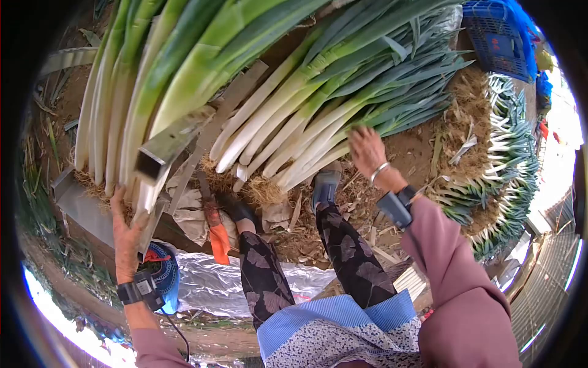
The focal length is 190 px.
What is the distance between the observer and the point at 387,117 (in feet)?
1.710

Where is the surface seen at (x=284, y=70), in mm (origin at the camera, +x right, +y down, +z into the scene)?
(-34, -256, 338)

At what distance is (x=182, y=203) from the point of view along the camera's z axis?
0.487 meters

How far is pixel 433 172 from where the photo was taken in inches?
32.93

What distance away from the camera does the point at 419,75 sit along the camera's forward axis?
420 millimetres

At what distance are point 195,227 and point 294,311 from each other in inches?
16.54

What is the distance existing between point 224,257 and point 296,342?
39.1 centimetres

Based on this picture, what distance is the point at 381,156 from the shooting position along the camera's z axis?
37.3 cm

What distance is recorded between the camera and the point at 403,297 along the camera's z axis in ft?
0.974

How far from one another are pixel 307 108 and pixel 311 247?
0.703 m

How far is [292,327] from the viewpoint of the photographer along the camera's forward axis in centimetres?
33.5

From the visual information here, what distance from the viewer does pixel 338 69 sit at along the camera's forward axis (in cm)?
30.8

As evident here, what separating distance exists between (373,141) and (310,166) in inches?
8.68

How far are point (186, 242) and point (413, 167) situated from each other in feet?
3.634

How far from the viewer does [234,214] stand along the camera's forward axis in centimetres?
61.3

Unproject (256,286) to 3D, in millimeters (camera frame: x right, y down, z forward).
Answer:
(-114, 243, 434)

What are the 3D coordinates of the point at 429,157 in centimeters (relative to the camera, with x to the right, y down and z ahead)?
(66.3, -17.7, 79.3)
